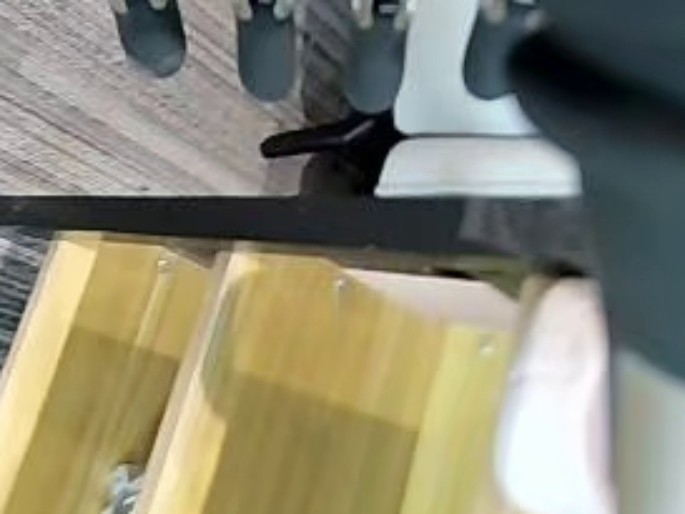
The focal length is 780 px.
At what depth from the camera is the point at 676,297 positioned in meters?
0.071

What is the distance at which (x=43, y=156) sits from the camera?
0.659 meters

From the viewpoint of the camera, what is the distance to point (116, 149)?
2.315 ft

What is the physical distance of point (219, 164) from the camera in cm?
79.2

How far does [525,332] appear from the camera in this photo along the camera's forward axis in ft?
0.651

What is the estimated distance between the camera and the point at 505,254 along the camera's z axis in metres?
0.211

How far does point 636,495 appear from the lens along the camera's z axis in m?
0.100

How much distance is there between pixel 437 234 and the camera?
0.233 metres
